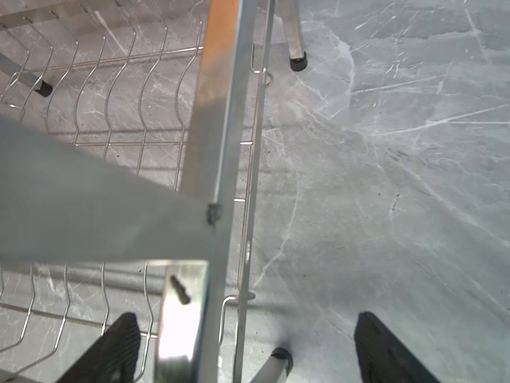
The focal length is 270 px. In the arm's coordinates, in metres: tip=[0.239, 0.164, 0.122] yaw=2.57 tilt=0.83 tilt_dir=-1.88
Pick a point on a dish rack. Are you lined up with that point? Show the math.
Dish rack: at (67, 102)
Going straight down, the gripper lands at: (294, 299)
Gap right in the picture ≈ -0.261 m
Gap up in the picture ≈ 0.193 m
Picture right, in the arm's axes = (cos(yaw), sin(yaw)) = (cos(2.57), sin(2.57)) = (-0.841, 0.541)
Picture up, in the arm's axes = (-sin(yaw), cos(yaw)) = (-0.541, -0.841)
Move = gap right * picture right + gap up * picture up = -0.261 * (-0.841, 0.541) + 0.193 * (-0.541, -0.841) = (0.115, -0.304) m
Goal = tip + move = (0.239, 0.164) + (0.115, -0.304) = (0.354, -0.140) m
Length of the move = sqrt(0.115^2 + (-0.304)^2) = 0.325 m
Lined up (within 0.02 m)? 0.325 >= 0.02, so no
